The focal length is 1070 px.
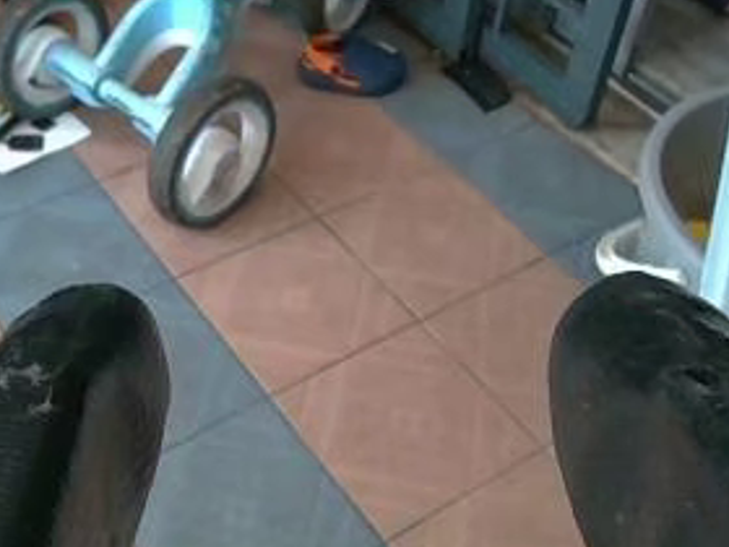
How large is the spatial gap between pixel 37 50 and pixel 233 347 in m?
0.45

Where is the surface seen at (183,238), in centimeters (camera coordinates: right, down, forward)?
(-20.8, -4.0, 119.6)

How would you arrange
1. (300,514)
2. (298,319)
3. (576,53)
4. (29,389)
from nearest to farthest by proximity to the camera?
(29,389)
(300,514)
(298,319)
(576,53)

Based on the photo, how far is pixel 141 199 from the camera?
4.049 ft

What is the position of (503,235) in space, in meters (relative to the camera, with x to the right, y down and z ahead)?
(0.158, -0.043, 1.238)

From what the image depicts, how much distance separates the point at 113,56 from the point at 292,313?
0.38 meters

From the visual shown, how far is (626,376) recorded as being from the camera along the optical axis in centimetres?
8.3

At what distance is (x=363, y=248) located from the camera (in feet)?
3.95

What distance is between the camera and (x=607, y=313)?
0.295 feet

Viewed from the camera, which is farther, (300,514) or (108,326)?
(300,514)

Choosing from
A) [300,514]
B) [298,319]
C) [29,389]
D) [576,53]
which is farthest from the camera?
[576,53]

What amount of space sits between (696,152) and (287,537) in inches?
19.86

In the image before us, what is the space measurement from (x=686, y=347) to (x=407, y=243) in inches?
44.74

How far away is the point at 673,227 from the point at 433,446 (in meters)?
0.33

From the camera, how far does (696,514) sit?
74 millimetres

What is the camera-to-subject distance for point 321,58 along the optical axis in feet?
4.53

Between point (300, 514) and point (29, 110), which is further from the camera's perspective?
point (29, 110)

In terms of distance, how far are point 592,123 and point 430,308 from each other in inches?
14.73

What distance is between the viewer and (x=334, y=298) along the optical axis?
1153 mm

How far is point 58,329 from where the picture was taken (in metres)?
0.08

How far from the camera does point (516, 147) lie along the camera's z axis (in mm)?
1344

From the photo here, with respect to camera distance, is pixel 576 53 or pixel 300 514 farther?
pixel 576 53

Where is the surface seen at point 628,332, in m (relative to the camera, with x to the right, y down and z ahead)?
(0.021, 0.005, 0.086)
